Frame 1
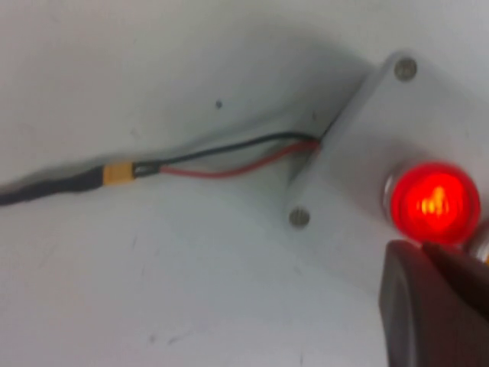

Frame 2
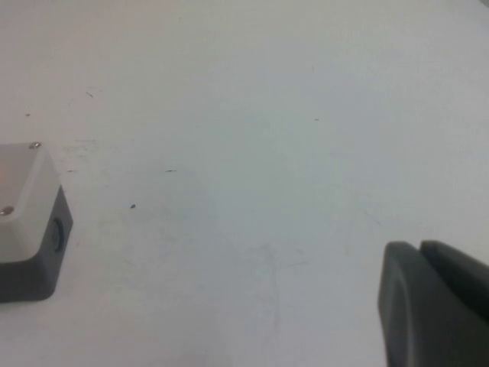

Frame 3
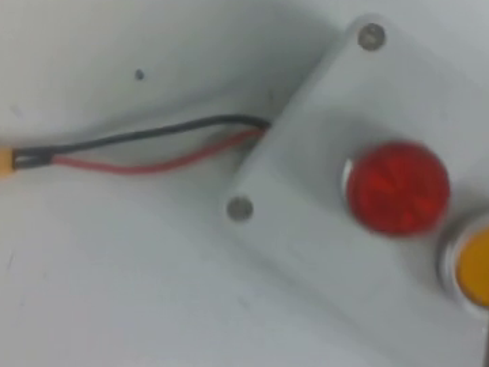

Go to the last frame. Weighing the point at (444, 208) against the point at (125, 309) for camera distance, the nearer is the point at (444, 208).
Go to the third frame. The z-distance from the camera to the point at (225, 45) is 29 centimetres.
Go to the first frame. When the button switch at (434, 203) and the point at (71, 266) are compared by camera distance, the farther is the point at (71, 266).
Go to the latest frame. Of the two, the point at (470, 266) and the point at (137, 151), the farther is the point at (137, 151).
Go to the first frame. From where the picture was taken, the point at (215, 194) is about 24 centimetres away.
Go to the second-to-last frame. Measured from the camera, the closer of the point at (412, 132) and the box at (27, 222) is the box at (27, 222).
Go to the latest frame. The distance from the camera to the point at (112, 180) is 30 centimetres.
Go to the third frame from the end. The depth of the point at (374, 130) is 15 centimetres.
